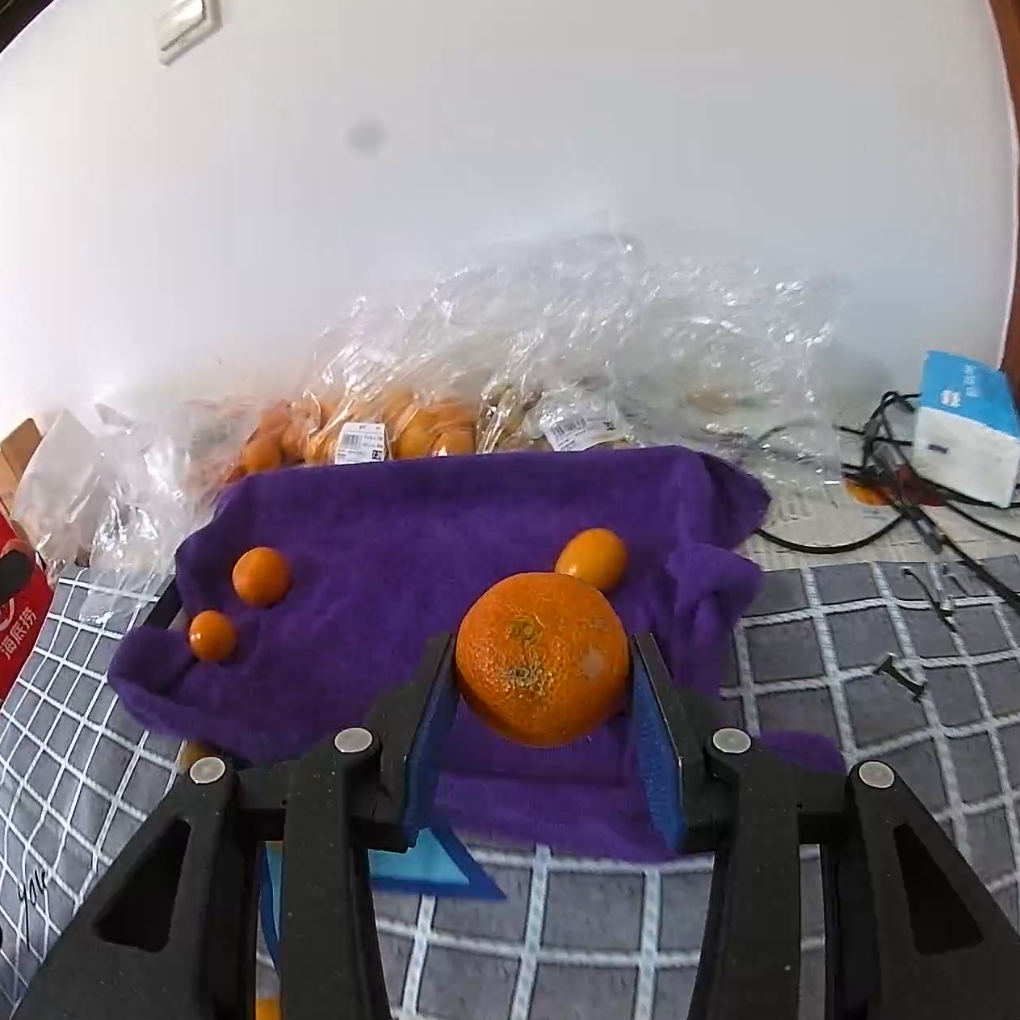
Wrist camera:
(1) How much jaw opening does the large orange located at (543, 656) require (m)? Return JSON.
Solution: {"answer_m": 0.037}
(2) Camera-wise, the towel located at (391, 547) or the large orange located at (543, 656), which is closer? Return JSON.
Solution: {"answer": "large orange"}
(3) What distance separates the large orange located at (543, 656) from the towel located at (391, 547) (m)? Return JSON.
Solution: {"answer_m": 0.229}
